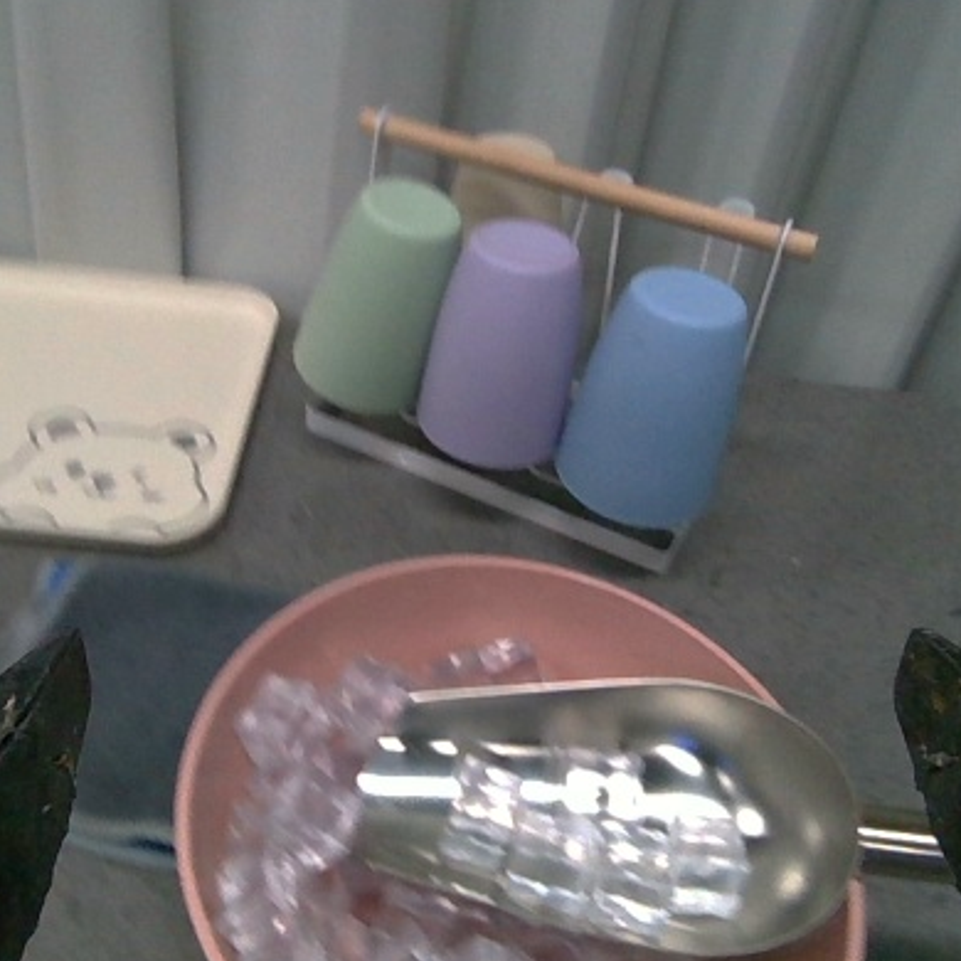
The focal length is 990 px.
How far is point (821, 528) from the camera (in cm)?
57.3
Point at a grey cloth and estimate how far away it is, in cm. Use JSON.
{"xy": [158, 624], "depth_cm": 44.0}
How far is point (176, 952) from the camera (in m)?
0.338
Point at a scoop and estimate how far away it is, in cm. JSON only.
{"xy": [713, 747], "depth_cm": 30.6}
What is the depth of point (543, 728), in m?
0.322
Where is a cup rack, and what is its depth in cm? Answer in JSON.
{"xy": [531, 494], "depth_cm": 54.3}
